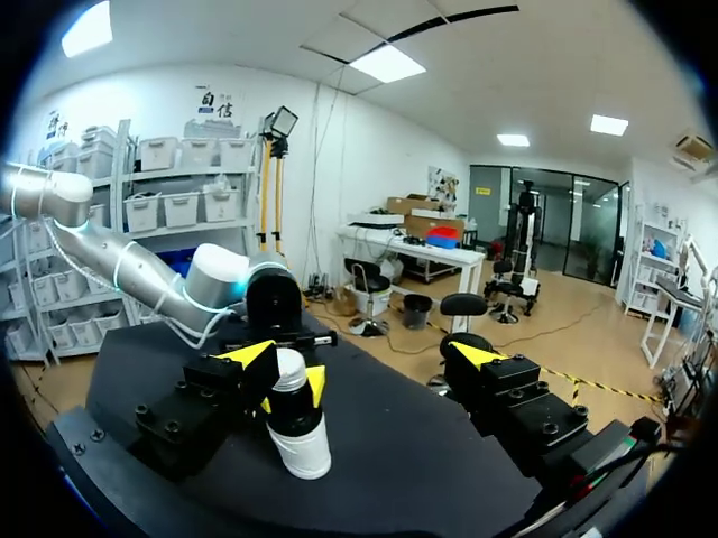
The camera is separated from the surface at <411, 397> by 383 millimetres.
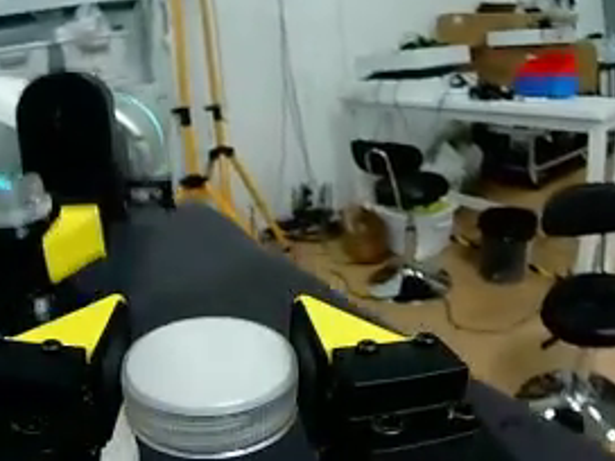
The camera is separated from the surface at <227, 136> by 2370 millimetres.
